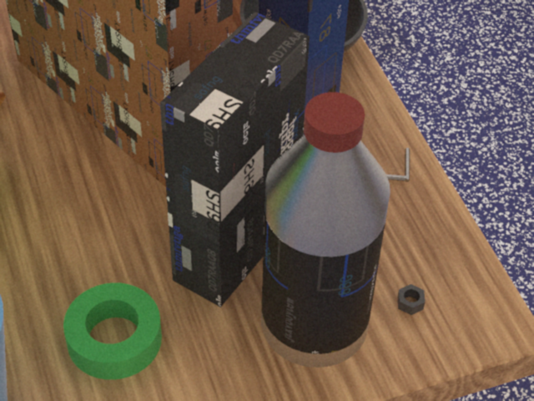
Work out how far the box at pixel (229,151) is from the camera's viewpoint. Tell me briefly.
The box at pixel (229,151) has a depth from the camera of 23.5 inches.
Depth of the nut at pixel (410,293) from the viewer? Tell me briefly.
The nut at pixel (410,293) has a depth from the camera of 27.5 inches.
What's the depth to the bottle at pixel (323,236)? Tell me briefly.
The camera sees the bottle at pixel (323,236) at a depth of 22.5 inches.
